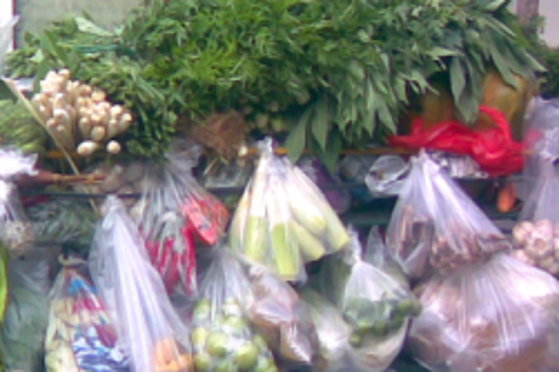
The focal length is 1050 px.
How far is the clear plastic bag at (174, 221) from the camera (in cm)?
215.6
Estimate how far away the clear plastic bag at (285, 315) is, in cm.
212.3
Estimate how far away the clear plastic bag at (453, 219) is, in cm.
226.2
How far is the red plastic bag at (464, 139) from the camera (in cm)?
235.4
